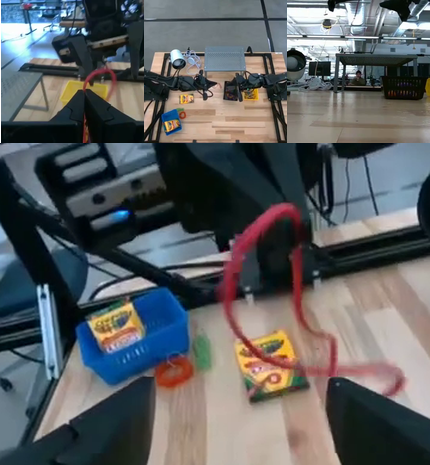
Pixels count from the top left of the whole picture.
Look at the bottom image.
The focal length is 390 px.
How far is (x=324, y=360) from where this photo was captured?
48.0 centimetres

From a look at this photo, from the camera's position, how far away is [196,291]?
638 millimetres

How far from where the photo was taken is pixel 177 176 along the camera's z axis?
0.178 m

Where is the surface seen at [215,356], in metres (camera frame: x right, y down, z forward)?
(0.000, 0.074, 0.537)

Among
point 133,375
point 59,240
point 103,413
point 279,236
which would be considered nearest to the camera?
point 103,413

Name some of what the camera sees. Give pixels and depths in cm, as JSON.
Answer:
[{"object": "loose crayon box", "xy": [270, 367], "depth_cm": 47.7}, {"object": "blue bin", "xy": [135, 334], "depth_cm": 55.2}]

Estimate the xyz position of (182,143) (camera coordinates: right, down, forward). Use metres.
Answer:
(-0.014, -0.067, 0.166)

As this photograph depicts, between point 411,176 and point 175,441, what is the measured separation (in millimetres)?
3116

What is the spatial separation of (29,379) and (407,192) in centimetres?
271.2

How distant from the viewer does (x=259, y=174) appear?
0.507 feet

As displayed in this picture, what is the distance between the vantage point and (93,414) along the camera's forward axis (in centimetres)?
7.7

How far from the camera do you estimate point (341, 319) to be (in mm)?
537

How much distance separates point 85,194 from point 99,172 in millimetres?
14

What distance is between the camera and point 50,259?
0.602 m

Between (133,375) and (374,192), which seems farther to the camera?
(374,192)

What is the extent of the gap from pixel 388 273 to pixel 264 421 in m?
0.323

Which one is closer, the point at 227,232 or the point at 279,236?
the point at 279,236

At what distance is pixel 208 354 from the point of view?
1.778ft
